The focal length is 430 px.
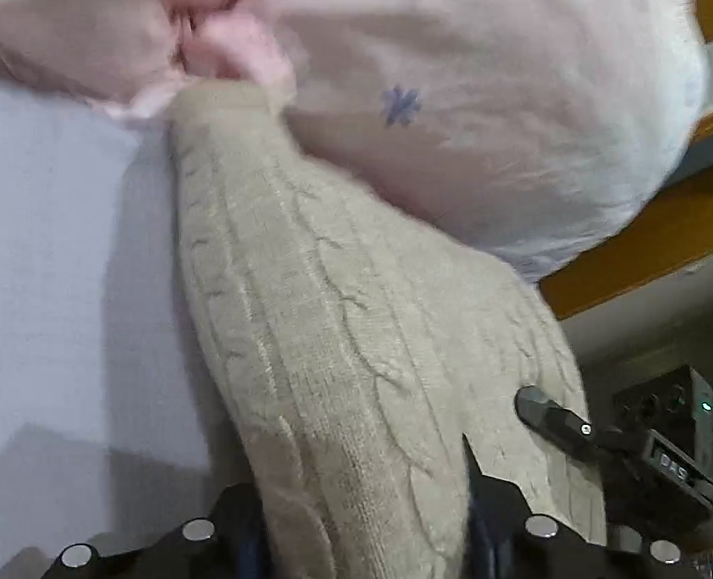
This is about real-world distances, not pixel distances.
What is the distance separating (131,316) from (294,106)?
138mm

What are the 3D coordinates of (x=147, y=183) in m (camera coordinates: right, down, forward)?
(-0.087, -0.046, 0.160)

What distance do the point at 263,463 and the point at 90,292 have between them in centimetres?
8.5

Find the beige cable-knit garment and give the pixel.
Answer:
(346,334)

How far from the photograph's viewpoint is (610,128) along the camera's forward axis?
0.253 metres

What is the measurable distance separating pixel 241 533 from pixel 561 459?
7.82 inches

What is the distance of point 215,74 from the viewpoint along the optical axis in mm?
179

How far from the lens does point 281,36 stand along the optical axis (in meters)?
0.195

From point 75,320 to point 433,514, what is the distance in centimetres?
12.0

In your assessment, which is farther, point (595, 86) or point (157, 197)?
point (595, 86)

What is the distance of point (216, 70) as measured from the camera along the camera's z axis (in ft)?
0.580

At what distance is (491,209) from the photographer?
0.999 feet

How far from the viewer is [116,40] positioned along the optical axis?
12.3cm

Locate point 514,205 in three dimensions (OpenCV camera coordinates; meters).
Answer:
(0.118, -0.065, 0.302)

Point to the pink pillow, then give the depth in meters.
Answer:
(443,30), 0.188 meters

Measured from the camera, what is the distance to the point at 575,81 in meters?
0.218

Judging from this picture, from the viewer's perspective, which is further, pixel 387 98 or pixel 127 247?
pixel 387 98

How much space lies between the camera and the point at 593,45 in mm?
203

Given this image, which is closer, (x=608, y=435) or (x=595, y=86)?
(x=608, y=435)
